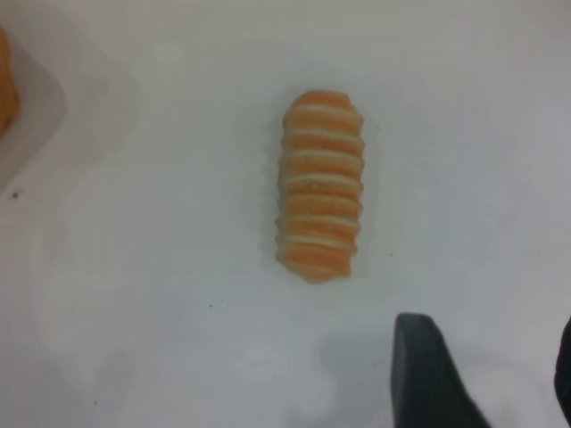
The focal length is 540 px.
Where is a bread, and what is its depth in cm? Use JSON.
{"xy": [322, 164], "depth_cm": 39.6}
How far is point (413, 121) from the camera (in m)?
0.450
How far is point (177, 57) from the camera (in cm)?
46.6
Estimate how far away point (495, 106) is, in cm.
45.4
